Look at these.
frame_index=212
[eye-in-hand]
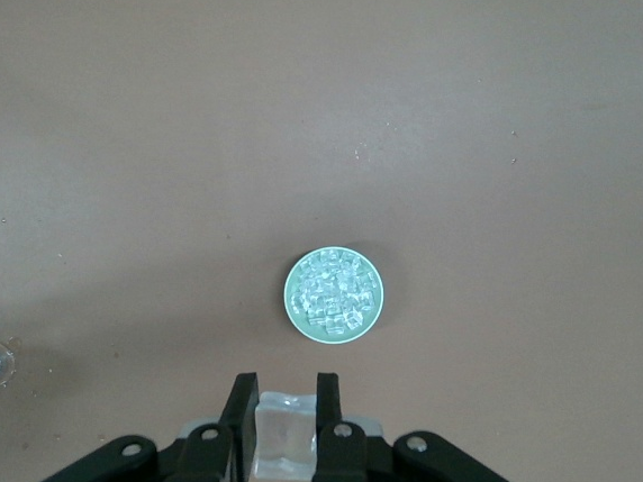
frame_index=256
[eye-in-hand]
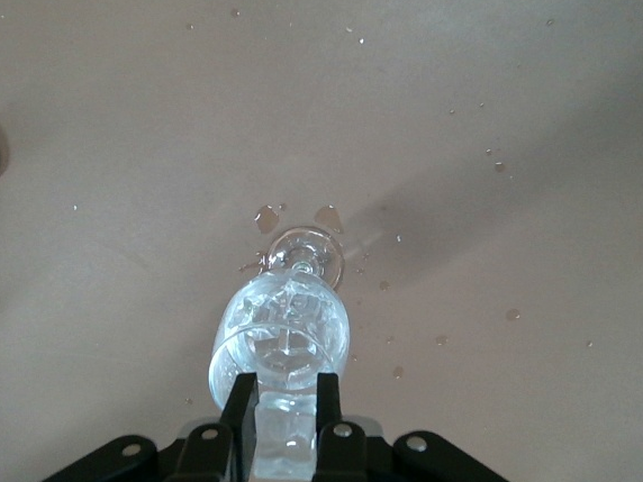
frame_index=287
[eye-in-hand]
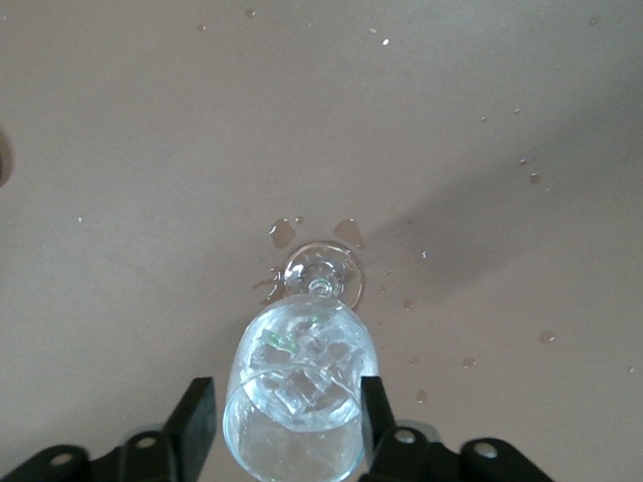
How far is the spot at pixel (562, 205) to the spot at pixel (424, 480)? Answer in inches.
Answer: 12.1 in
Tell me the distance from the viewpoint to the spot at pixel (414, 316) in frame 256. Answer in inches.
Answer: 16.0 in
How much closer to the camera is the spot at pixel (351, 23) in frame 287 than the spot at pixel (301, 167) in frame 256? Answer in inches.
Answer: 2.1 in
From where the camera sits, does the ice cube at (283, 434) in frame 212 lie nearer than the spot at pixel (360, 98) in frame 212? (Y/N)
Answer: Y
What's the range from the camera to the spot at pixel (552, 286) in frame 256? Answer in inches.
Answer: 15.4 in
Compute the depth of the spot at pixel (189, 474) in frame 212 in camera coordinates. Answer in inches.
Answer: 3.7 in
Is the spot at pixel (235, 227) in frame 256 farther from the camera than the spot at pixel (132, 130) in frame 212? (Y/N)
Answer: N
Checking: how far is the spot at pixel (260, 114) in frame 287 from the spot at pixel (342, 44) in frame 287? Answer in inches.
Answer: 3.2 in
